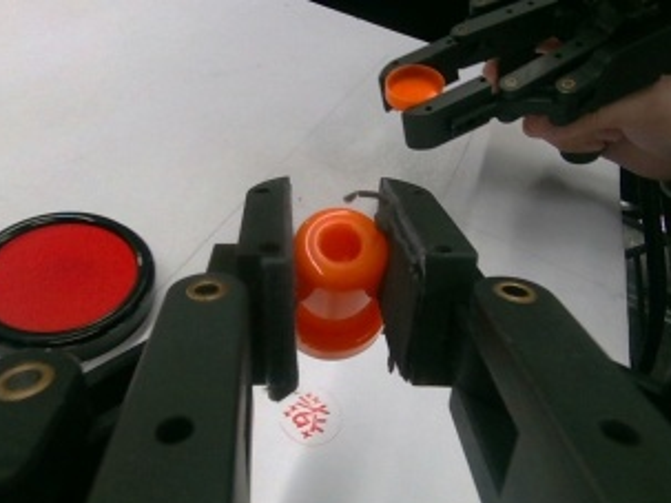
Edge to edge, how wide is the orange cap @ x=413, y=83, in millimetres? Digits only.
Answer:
27
